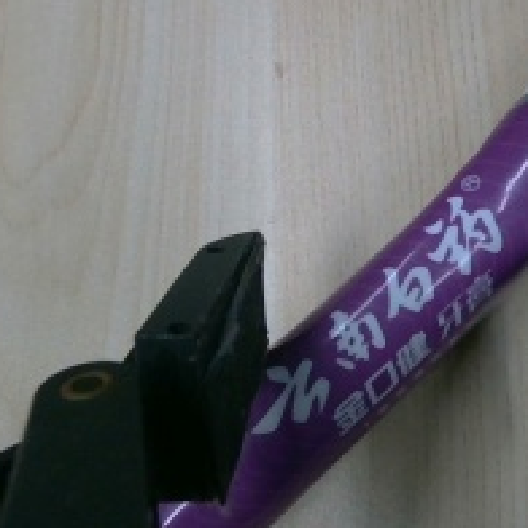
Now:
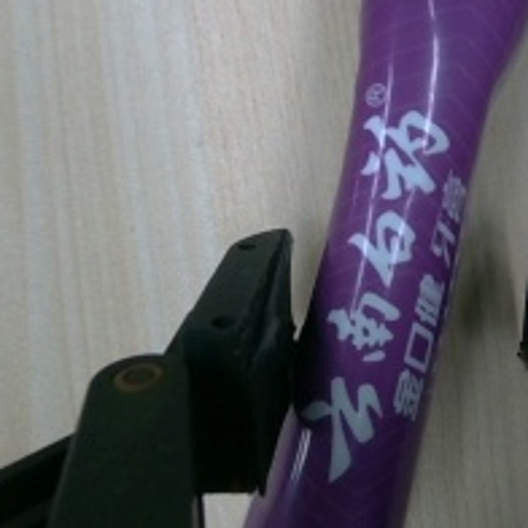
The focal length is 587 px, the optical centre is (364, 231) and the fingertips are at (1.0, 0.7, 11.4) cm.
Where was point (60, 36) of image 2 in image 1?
[172, 127]
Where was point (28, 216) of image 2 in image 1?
[119, 269]
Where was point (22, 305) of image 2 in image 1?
[101, 347]
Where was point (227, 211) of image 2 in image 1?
[289, 280]
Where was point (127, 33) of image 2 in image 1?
[225, 128]
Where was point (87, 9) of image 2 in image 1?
[196, 107]
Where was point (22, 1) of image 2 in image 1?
[147, 98]
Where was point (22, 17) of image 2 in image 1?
[145, 110]
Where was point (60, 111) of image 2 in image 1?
[162, 185]
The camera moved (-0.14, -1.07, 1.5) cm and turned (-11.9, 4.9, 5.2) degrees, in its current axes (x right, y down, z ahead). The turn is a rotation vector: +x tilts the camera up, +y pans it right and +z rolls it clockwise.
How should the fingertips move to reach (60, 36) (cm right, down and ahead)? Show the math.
Match in image 1: (172, 127)
Lens distortion: small
Without the rotation = (172, 127) rotated by (11.9, -4.9, -5.2) degrees = (86, 11)
Shift in x = 86 − 60 = 26 px
Pixels from centre = 86 − 364 = -278 px
Depth = (focal length × move right − pixels from centre × move ahead) / shift = (587 × (-0.14) − (-278) × 1.5) / 26 = (-82.18 − (-417)) / 26 = 334.82 / 26 = 12.9 cm
Right of the camera = (x − centre x) × depth / focal length = (60 − 364) × 12.9 / 587 = -6.7 cm
Down from the camera = (y − centre y) × depth / focal length = (36 − 231) × 12.9 / 587 = -4.3 cm
From the fingertips = (right, down, depth) − fingertips = (-6.7, -4.3, 12.9) − (1.0, 0.7, 11.4) = (-7.7, -5.0, 1.5) cm
Between the fingers? no
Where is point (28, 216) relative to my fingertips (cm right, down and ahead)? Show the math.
Match in image 1: (119, 269)
Lens distortion: small
Without the rotation = (119, 269) rotated by (11.9, -4.9, -5.2) degrees = (56, 171)
Shift in y = 171 − 216 = -45 px
Pixels from centre = 171 − 231 = -60 px
Depth = (focal length × move down − pixels from centre × move ahead) / shift = (587 × (-1.07) − (-60) × 1.5) / (-45) = (-628.09 − (-90)) / (-45) = -538.09 / (-45) = 12.0 cm
Right of the camera = (x − centre x) × depth / focal length = (28 − 364) × 12.0 / 587 = -6.9 cm
Down from the camera = (y − centre y) × depth / focal length = (216 − 231) × 12.0 / 587 = -0.3 cm
From the fingertips = (right, down, depth) − fingertips = (-6.9, -0.3, 12.0) − (1.0, 0.7, 11.4) = (-7.9, -1.0, 0.6) cm
Between the fingers? no
